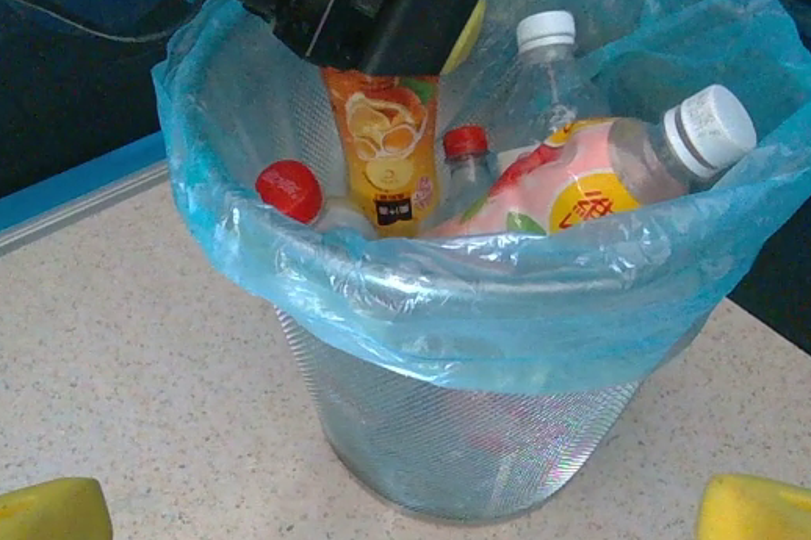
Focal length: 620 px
Estimate the straight-line distance from the gripper tips to the orange-label bottle at (382, 147). Measure in cm. -> 24.2 cm
Does the bin at (468, 304) sit on the left-hand side of the gripper in this picture? (Y/N) -> N
how far forward along the gripper's axis is the bin at (468, 304) relative to the finger tips
Measure in cm. -> 9.9 cm
